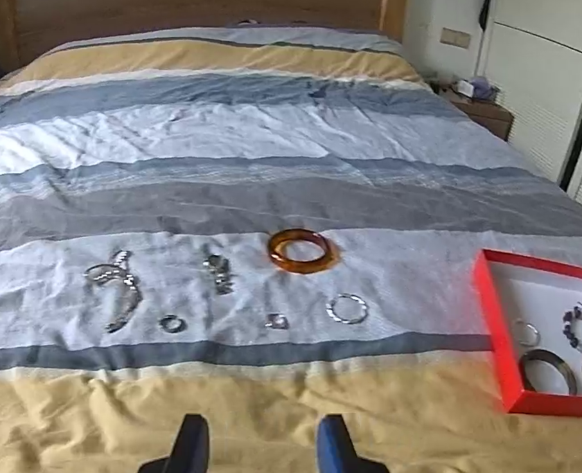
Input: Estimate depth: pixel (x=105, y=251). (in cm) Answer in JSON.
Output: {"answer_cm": 47.0}
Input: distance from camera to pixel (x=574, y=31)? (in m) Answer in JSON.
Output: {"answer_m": 1.301}
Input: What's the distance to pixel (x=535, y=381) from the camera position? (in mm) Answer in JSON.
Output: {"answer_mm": 369}
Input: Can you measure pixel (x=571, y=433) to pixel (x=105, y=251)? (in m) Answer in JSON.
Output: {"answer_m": 0.542}
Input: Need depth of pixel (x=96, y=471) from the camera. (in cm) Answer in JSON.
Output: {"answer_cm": 24.9}
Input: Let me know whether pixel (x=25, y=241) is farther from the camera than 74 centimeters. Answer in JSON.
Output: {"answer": false}
